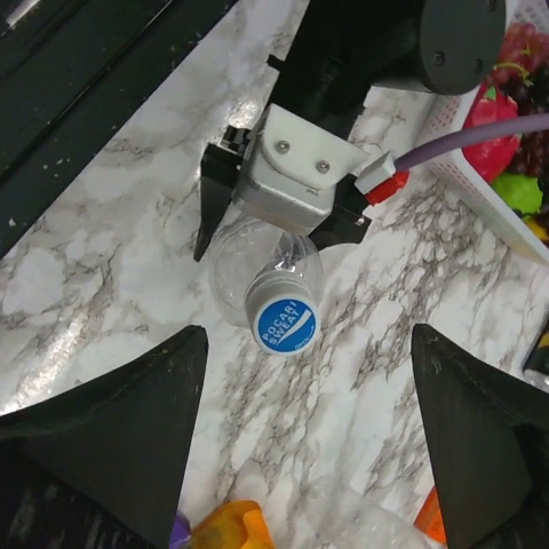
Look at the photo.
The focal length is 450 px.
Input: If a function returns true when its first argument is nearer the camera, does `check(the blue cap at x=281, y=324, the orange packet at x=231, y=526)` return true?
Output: yes
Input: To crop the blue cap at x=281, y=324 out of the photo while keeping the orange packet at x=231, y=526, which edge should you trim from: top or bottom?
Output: top
